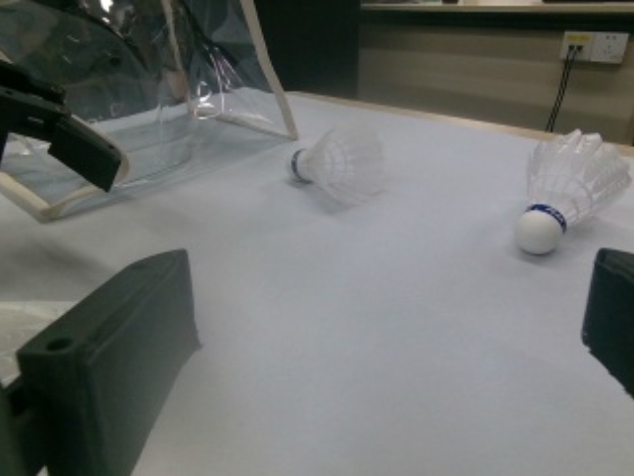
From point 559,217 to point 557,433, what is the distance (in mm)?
130

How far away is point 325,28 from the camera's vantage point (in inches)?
51.50

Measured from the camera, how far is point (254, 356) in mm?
195

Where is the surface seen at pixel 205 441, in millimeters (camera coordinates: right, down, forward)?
(-41, 74, 161)

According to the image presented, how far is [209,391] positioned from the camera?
0.180m

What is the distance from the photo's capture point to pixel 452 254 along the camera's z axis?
25.2 centimetres

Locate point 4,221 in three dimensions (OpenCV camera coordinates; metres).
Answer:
(-0.229, -0.012, 0.334)

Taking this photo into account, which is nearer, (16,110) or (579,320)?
(579,320)

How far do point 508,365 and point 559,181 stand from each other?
0.131 metres

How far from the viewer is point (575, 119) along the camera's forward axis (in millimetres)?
1322

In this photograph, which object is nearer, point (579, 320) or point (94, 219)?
point (579, 320)

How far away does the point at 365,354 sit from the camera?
0.190 metres

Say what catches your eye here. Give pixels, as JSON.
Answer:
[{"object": "clear plastic zip bag", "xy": [129, 90]}]

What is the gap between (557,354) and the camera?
17.9 cm

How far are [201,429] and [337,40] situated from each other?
1.388m

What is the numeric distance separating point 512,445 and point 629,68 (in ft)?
4.747

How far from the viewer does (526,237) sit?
240mm
